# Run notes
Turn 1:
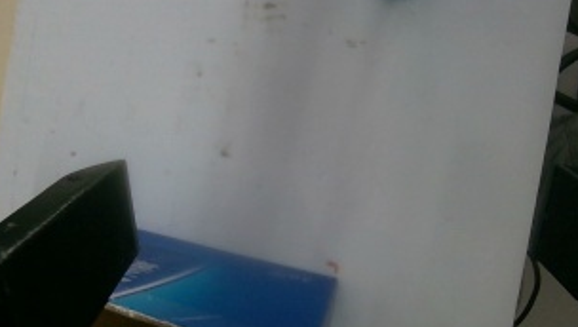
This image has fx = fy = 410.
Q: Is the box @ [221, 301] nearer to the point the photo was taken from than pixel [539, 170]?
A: yep
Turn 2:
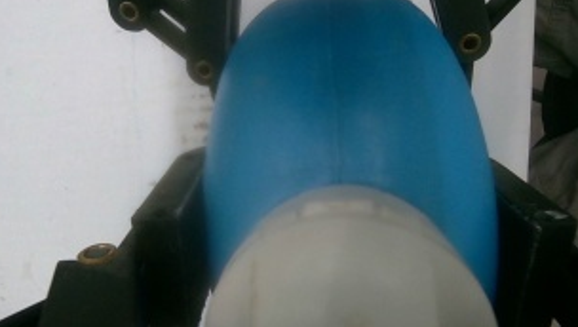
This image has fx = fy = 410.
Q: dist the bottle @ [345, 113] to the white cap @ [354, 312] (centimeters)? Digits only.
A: 3.0
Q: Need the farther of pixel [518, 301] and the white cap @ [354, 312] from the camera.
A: pixel [518, 301]
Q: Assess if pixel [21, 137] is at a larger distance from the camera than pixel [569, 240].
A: yep
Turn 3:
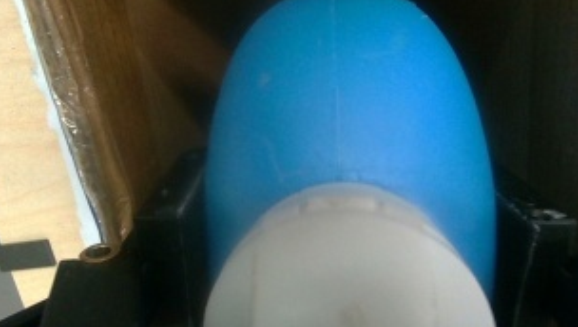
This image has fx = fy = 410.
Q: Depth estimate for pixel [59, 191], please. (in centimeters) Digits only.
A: 28.4
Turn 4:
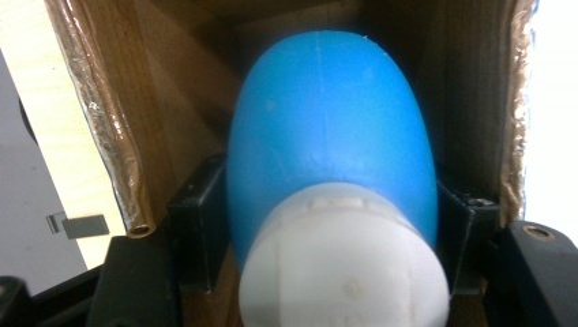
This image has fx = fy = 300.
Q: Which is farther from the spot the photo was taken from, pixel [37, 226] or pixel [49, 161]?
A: pixel [37, 226]
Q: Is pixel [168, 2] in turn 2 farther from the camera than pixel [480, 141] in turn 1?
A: nope
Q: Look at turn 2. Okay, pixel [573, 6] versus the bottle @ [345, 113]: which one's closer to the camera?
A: bottle @ [345, 113]
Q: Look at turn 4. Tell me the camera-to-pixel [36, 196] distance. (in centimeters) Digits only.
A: 103.5
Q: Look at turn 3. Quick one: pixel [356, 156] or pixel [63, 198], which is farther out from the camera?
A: pixel [63, 198]
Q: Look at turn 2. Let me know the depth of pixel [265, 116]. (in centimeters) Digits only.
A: 6.9
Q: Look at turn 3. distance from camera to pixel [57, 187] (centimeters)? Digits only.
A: 28.4
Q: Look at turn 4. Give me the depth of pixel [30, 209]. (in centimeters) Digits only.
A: 105.0
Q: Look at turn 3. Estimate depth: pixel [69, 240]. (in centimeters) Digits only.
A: 29.3
